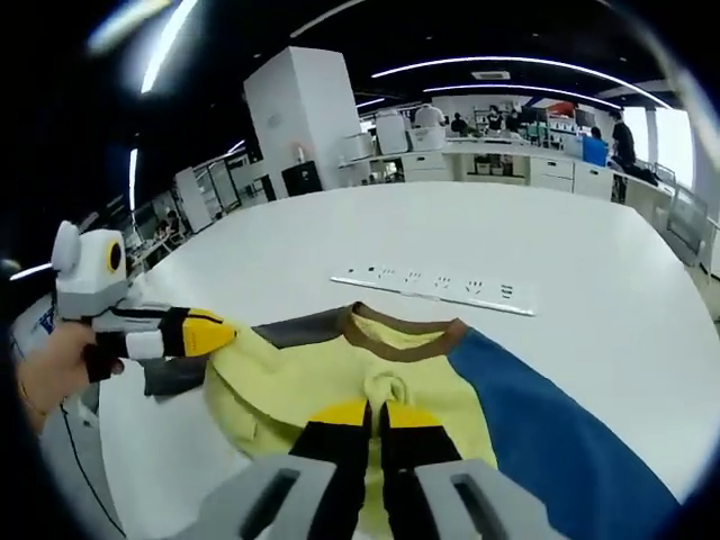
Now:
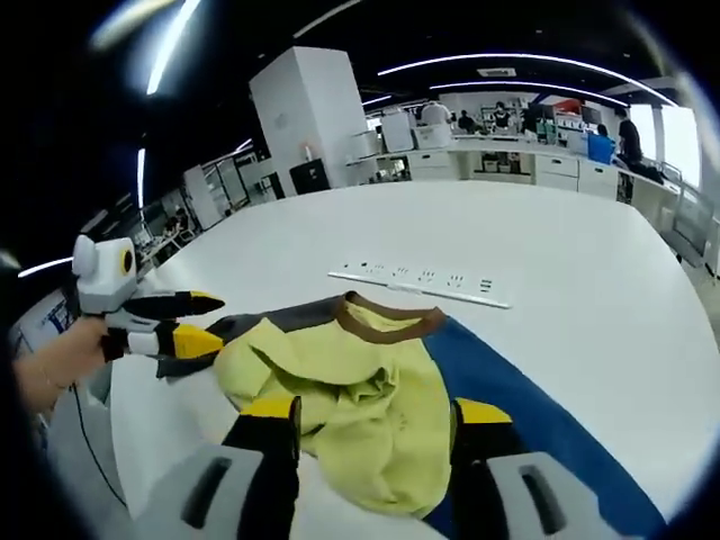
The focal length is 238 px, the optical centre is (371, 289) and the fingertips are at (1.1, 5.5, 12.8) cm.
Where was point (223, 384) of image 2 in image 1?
[214, 407]
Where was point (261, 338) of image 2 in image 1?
[256, 356]
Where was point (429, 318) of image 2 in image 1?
[450, 331]
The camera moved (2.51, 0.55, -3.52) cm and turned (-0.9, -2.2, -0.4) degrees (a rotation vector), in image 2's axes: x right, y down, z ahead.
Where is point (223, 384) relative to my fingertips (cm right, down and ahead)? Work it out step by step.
Same point in image 1: (214, 407)
Lens distortion: too large to triangulate
Depth by eye ≈ 22.1 cm
Right of the camera ≈ -17.2 cm
Down from the camera ≈ 11.0 cm
Offset = (right, down, depth) − fingertips = (-17.2, 11.0, 22.1) − (1.1, 5.5, 12.8) = (-18.3, 5.5, 9.3) cm
Between the fingers? no
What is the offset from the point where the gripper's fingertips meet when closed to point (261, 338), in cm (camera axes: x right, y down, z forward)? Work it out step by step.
Same point in image 1: (256, 356)
Lens distortion: too large to triangulate
Depth by eye ≈ 24.7 cm
Right of the camera ≈ -12.5 cm
Down from the camera ≈ 5.5 cm
Offset = (right, down, depth) − fingertips = (-12.5, 5.5, 24.7) − (1.1, 5.5, 12.8) = (-13.6, 0.0, 11.9) cm
Between the fingers? no
